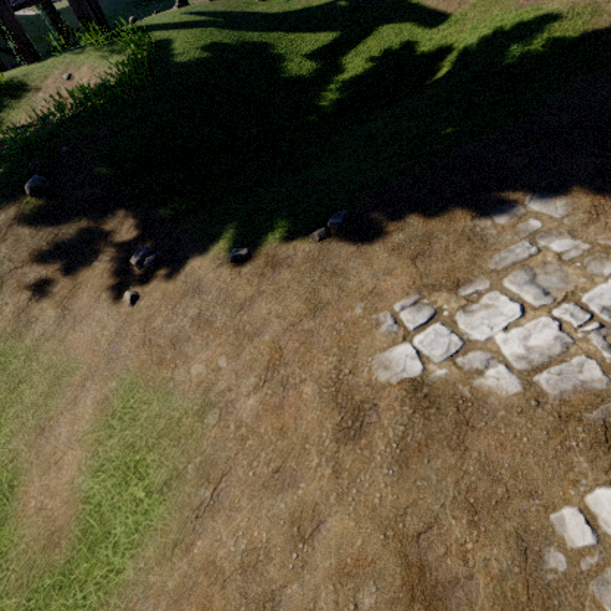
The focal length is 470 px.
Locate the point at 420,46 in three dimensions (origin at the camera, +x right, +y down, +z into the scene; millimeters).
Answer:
(1785, -4023, 6853)

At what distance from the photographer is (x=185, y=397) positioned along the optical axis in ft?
12.1

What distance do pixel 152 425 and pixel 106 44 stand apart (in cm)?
938

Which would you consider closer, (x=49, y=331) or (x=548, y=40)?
(x=49, y=331)

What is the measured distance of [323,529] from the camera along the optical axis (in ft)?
9.01

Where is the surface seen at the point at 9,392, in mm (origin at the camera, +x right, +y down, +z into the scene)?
(-2804, 799, 4547)

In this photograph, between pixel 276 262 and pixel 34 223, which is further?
pixel 34 223

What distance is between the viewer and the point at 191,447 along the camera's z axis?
341 cm

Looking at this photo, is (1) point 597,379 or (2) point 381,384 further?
(2) point 381,384

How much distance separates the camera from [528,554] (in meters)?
2.34

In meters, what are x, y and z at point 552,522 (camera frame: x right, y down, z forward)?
(1.17, 1.01, 2.39)

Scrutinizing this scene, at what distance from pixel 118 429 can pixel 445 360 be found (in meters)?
2.52

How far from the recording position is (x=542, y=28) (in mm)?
5557

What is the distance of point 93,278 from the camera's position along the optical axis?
5340 millimetres

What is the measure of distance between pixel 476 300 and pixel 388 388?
0.91m

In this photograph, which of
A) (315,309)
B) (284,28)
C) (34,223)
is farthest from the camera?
(284,28)

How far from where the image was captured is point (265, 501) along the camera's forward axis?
9.76 ft

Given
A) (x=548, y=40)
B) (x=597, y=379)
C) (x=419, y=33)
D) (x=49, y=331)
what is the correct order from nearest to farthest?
(x=597, y=379) < (x=49, y=331) < (x=548, y=40) < (x=419, y=33)

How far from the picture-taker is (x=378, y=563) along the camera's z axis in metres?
2.54

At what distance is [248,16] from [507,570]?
33.0 feet

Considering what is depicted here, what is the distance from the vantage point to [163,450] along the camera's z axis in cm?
349

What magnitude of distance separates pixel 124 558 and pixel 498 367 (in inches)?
102

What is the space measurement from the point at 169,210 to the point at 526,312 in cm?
437
